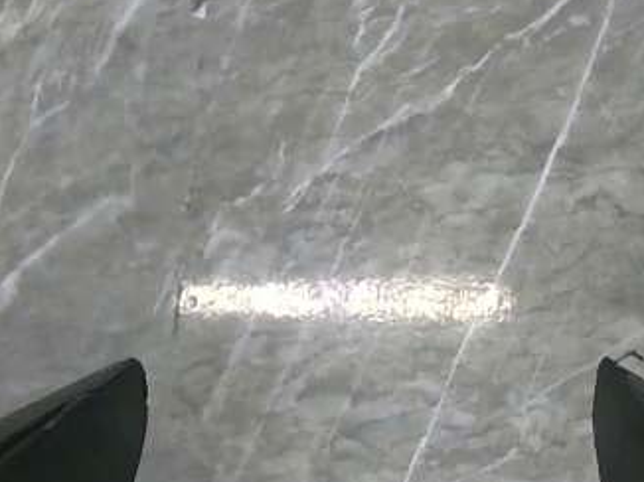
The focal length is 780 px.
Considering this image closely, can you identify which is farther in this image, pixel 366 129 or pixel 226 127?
pixel 226 127

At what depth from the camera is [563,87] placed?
346 millimetres

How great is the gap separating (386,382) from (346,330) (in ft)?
0.102

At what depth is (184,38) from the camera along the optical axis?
438mm

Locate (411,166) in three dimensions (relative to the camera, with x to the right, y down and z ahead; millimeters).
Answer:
(43, -35, 368)

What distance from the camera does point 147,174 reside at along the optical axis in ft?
1.410

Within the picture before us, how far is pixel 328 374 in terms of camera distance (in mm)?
365

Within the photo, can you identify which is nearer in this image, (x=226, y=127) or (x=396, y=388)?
(x=396, y=388)

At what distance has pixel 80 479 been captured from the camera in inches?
4.79

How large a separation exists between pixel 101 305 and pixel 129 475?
0.292 meters

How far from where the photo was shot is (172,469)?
0.388 metres

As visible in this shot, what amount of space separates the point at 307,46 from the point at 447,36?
7.4 cm

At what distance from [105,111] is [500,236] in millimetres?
237

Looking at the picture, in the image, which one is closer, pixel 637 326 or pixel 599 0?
pixel 637 326

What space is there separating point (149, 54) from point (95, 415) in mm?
347

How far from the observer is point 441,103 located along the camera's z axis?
369 millimetres

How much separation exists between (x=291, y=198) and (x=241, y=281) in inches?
1.90

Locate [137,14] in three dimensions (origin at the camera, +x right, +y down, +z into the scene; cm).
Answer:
(-10.3, -12.6, 45.4)

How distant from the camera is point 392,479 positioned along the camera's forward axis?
34.2 cm

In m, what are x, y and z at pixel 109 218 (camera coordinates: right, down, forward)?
(-0.114, -0.012, 0.434)

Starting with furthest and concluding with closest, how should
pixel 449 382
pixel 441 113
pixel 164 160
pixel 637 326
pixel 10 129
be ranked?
pixel 10 129 > pixel 164 160 > pixel 441 113 > pixel 449 382 > pixel 637 326

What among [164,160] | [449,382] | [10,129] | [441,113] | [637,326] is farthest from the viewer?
[10,129]

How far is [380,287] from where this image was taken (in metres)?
0.363
